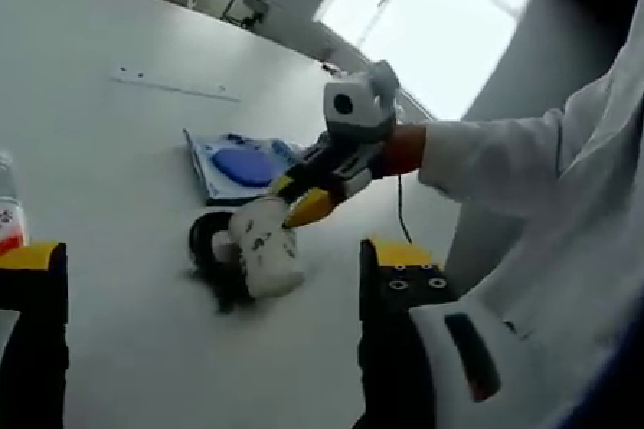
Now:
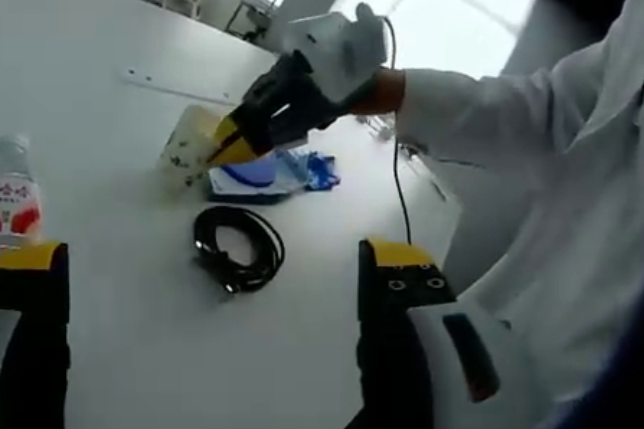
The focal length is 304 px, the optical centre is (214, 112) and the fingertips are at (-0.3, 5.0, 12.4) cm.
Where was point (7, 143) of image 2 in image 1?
out of view
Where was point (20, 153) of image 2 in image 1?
[4, 171]
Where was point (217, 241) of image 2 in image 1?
[213, 247]
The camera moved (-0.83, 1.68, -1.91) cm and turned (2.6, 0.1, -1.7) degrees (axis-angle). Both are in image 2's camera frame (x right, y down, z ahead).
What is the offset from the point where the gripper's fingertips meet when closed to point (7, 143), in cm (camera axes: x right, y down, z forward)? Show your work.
In image 1: out of view, so can't triangulate
Depth by eye ≈ 21.1 cm
Right of the camera ≈ -17.3 cm
Down from the camera ≈ 2.6 cm
From the fingertips = (right, down, depth) - fingertips = (-17.3, 2.6, 21.1) - (-0.3, 5.0, 12.4) = (-17.0, -2.4, 8.7) cm
Between the fingers? no
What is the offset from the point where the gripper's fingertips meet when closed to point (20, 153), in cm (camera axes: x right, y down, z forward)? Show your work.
In image 1: (4, 171)
Lens distortion: too large to triangulate
Depth by eye ≈ 21.4 cm
Right of the camera ≈ -16.0 cm
Down from the camera ≈ 3.4 cm
From the fingertips = (right, down, depth) - fingertips = (-16.0, 3.4, 21.4) - (-0.3, 5.0, 12.4) = (-15.7, -1.6, 9.0) cm
Between the fingers? no
